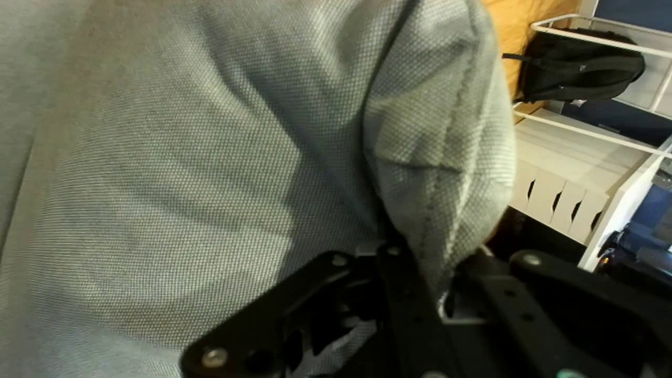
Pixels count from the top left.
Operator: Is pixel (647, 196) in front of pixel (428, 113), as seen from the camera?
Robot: No
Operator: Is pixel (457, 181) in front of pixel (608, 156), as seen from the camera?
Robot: Yes
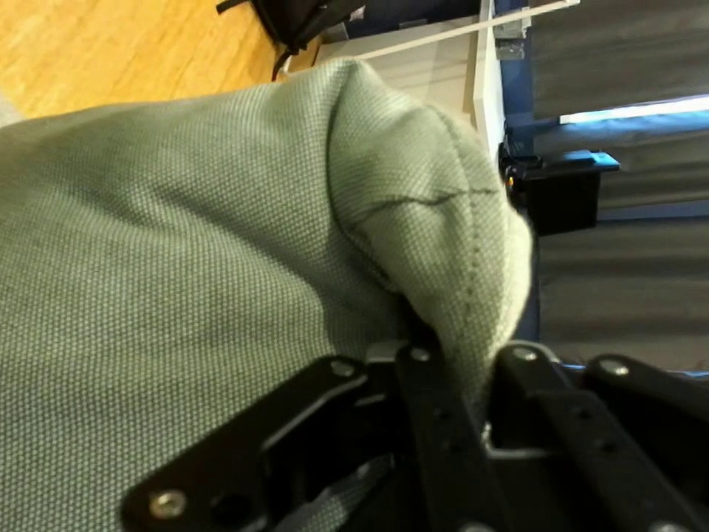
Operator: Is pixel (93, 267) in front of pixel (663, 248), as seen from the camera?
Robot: Yes
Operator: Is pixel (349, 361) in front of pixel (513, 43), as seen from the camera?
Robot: Yes
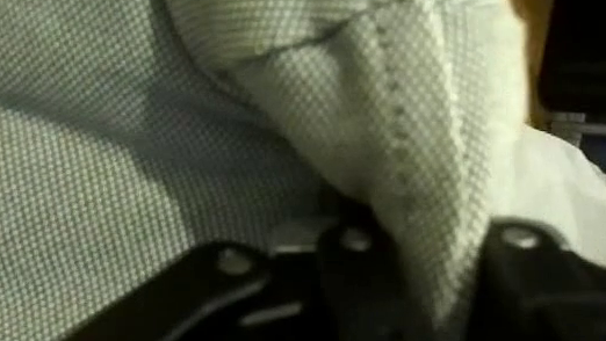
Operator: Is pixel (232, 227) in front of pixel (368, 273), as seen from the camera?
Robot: No
